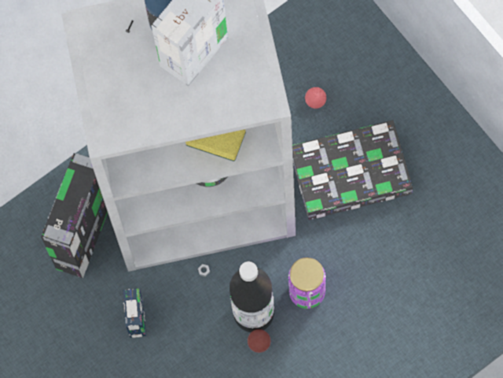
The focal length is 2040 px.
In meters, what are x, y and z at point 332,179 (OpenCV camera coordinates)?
(0.153, -0.018, 3.824)

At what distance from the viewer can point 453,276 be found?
12.479ft

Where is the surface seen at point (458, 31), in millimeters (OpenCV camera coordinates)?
(383, -290, 3760)

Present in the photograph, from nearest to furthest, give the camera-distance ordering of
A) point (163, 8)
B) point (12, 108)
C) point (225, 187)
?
point (163, 8) < point (225, 187) < point (12, 108)

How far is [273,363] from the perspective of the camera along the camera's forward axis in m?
3.765

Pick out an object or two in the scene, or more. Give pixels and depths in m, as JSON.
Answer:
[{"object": "jar", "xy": [306, 283], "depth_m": 3.675}, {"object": "ball", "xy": [315, 98], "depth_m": 3.878}]

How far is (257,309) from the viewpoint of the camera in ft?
11.892

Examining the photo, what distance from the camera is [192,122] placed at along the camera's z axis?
320.2 cm

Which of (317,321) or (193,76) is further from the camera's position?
(317,321)

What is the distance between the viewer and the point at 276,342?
3.777 meters

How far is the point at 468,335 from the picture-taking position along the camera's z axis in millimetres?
3769

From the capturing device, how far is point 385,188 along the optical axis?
3.815 m

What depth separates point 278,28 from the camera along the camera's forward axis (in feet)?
13.009

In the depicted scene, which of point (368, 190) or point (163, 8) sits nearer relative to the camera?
point (163, 8)

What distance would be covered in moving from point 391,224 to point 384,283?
4.55 inches

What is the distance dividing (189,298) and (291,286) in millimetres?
219

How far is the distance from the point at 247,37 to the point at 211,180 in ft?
1.392

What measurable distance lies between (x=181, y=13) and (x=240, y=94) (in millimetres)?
201
